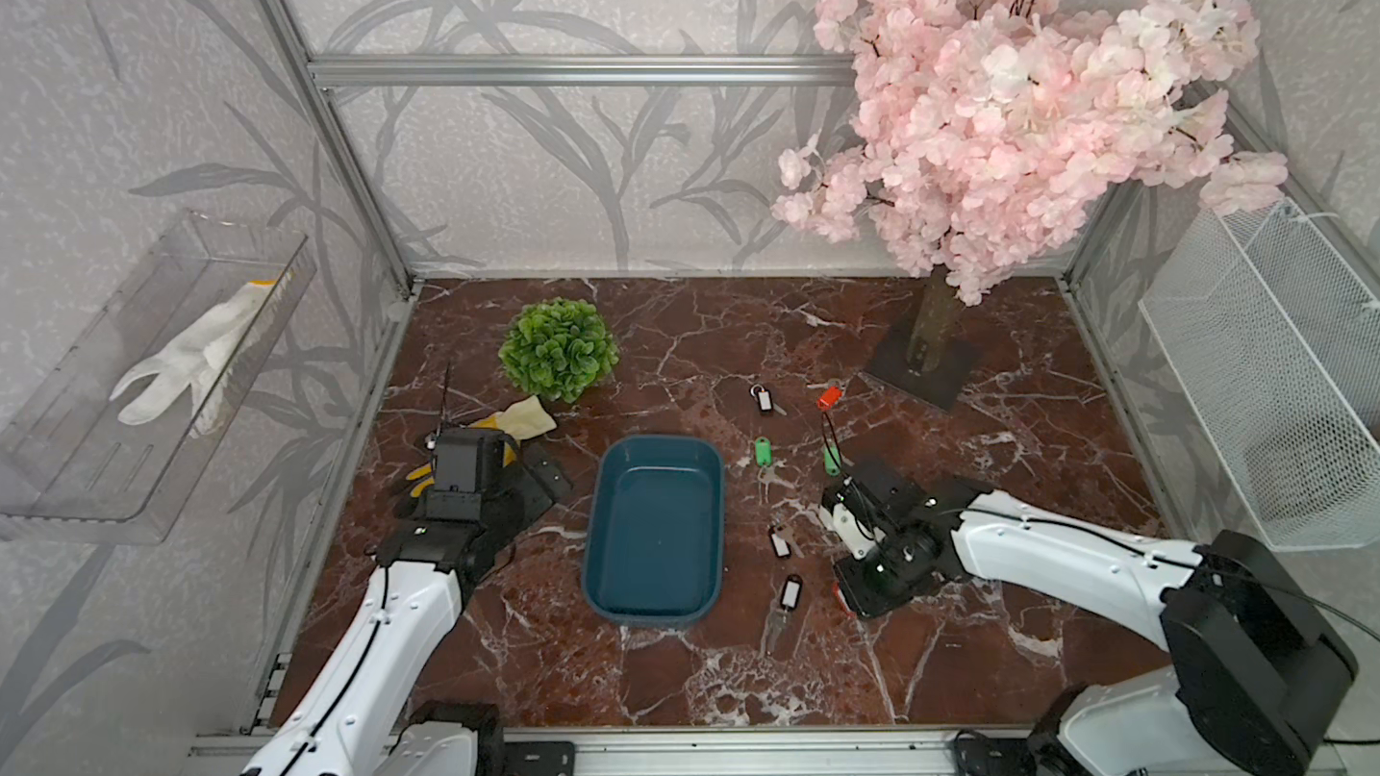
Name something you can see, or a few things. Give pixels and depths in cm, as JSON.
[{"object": "brown tree trunk", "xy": [924, 351], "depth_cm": 105.4}, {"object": "pink blossom tree crown", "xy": [976, 154], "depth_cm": 67.0}, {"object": "dark metal base plate", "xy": [944, 385], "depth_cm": 108.4}, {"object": "green ball potted plant", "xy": [561, 349], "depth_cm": 95.8}, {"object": "white glove on shelf", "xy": [204, 362], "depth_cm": 64.6}]
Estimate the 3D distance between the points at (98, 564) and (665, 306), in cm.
77.7
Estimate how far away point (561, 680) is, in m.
0.819
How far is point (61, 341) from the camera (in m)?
0.625
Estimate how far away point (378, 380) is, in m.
1.147
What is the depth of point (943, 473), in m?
0.993
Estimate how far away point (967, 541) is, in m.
0.595
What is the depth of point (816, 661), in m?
0.831
